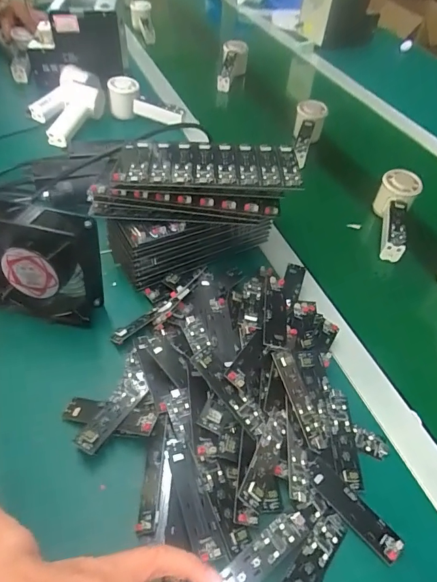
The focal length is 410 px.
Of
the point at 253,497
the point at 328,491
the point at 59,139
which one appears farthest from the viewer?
the point at 59,139

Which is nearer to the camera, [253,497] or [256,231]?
[253,497]

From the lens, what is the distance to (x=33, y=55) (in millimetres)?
845

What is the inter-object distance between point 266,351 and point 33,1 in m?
1.39

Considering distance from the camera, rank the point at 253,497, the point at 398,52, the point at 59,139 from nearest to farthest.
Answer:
the point at 253,497, the point at 59,139, the point at 398,52

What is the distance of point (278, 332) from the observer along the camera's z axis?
0.41m

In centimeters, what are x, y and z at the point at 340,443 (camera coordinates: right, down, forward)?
(11.5, 14.3, 38.4)

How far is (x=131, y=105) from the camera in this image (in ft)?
2.56

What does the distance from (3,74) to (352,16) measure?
3.053 ft

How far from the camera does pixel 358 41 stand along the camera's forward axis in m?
1.19

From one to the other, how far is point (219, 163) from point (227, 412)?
28.3 cm

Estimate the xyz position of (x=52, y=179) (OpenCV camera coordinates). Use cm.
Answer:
(-23.8, -16.1, 58.8)

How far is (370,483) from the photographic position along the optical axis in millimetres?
366

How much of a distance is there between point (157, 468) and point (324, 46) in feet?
4.10

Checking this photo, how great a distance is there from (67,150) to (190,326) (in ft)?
1.36

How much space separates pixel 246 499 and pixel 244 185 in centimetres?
31.2

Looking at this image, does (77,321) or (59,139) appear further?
(59,139)

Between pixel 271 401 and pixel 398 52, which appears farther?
pixel 398 52

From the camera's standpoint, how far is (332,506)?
349mm

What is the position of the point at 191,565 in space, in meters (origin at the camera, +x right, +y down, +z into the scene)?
(-0.016, 0.167, 0.249)

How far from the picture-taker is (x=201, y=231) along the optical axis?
0.49m

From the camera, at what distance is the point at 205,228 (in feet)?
1.61

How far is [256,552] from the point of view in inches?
12.36
